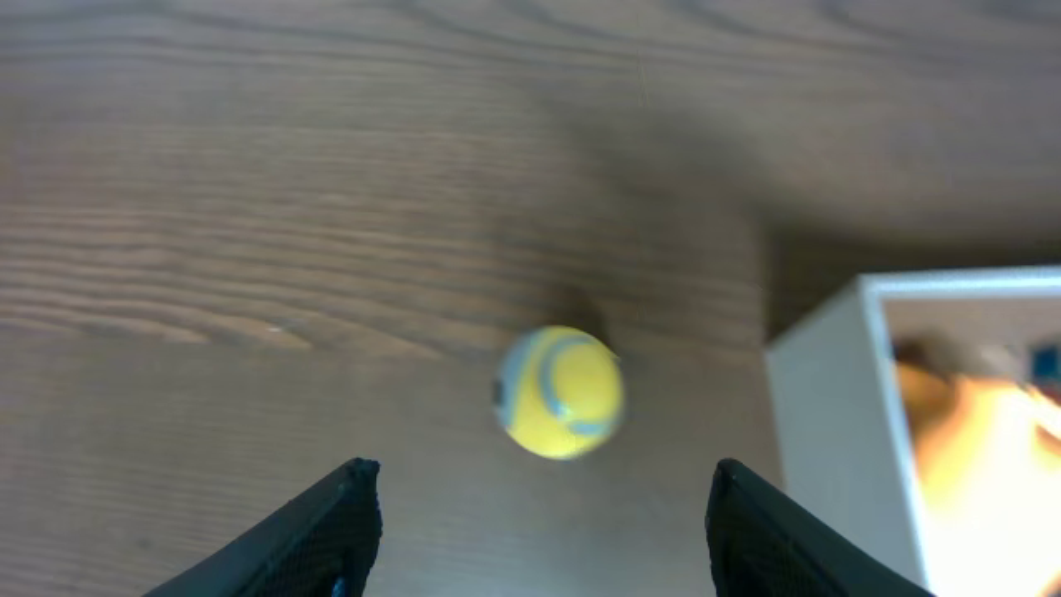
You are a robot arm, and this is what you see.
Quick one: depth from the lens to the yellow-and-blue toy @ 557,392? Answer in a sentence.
The z-distance from the camera to the yellow-and-blue toy @ 557,392 is 22.0cm.
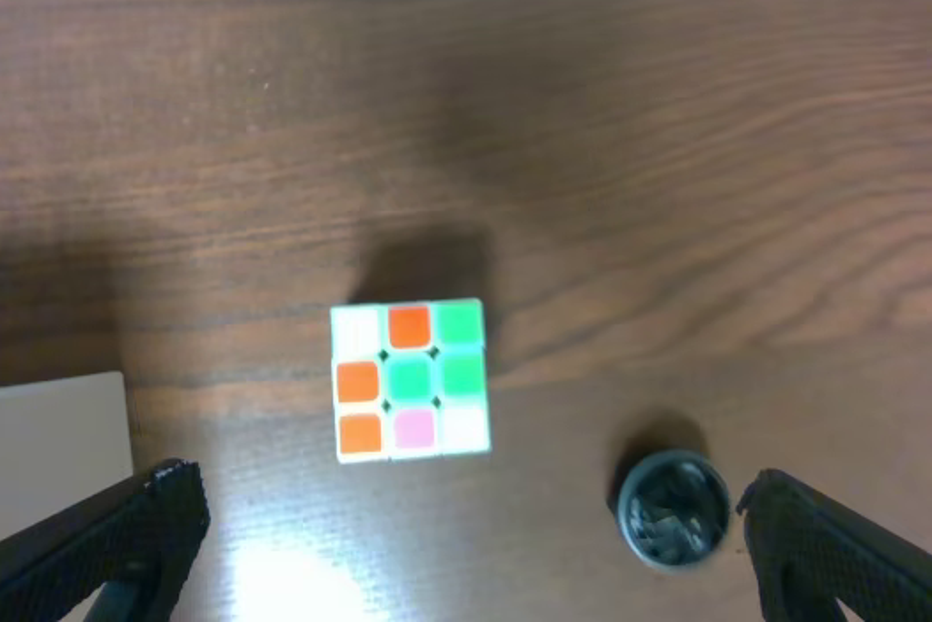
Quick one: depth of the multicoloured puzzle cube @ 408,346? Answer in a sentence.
The z-distance from the camera to the multicoloured puzzle cube @ 408,346 is 21.2cm.
